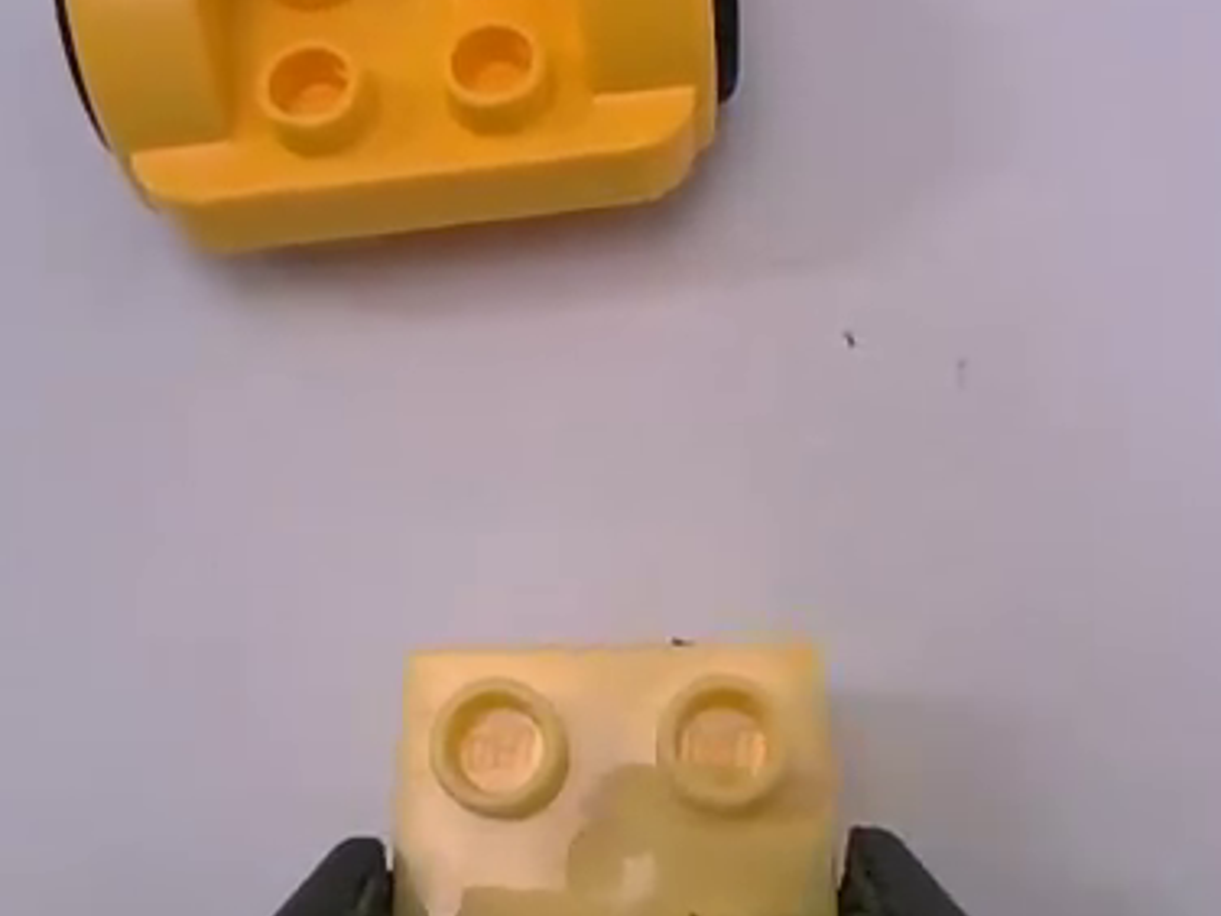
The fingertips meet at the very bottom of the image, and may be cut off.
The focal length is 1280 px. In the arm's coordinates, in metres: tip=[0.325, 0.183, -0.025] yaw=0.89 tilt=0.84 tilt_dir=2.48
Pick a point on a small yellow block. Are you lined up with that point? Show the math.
Small yellow block: pixel (612, 787)
Spot straight below the gripper: (623, 910)
Offset right in the picture ≈ -0.001 m
Offset up in the picture ≈ 0.009 m
Picture right, in the arm's axes = (cos(yaw), sin(yaw)) = (cos(0.89), sin(0.89)) = (0.629, 0.777)
Picture up, in the arm's axes = (-sin(yaw), cos(yaw)) = (-0.777, 0.629)
Move = offset right × picture right + offset up × picture up = -0.001 × (0.629, 0.777) + 0.009 × (-0.777, 0.629) = (-0.008, 0.005) m
Goal = tip + move = (0.325, 0.183) + (-0.008, 0.005) = (0.317, 0.188) m
Length of the move = √((-0.008)² + 0.005²) = 0.009 m
Lined up (within 0.02 m)? 0.009 < 0.02, so yes
